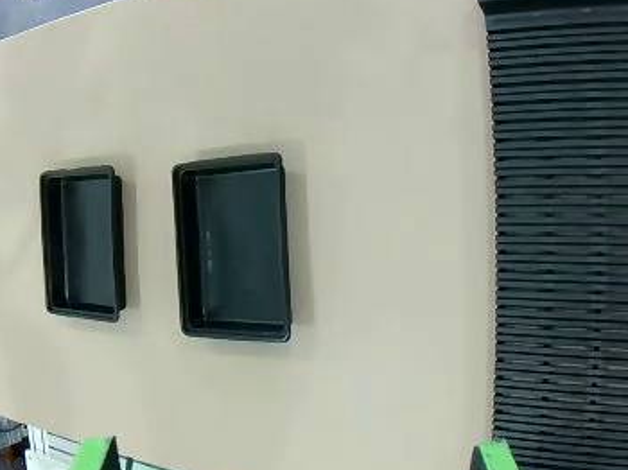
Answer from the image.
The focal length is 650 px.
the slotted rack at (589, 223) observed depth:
50 cm
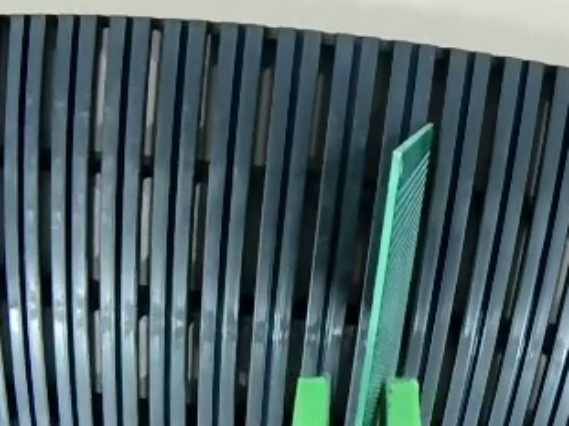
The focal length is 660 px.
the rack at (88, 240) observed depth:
19 cm
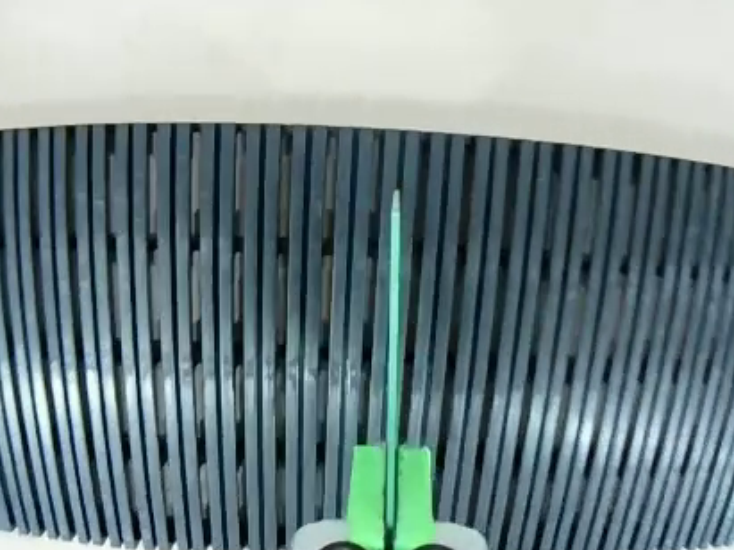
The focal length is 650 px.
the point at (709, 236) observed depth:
23 cm
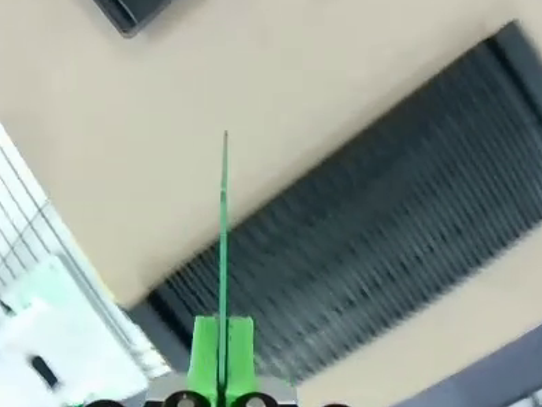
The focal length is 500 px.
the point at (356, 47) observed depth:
45 cm
